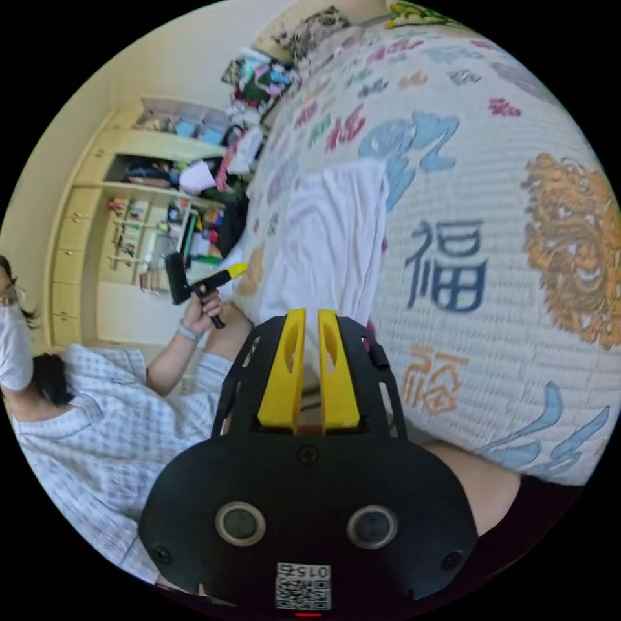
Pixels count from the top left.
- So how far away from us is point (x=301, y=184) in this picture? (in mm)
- The depth is 323 mm.
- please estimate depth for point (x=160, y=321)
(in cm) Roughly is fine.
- 209 cm.
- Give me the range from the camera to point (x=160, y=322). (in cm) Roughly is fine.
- About 210 cm.
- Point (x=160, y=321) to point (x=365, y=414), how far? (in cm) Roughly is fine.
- Straight line: 300 cm.
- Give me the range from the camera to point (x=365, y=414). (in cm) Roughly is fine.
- Point (x=365, y=414) sits about 6 cm away.
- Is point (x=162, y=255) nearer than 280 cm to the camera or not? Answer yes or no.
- Yes
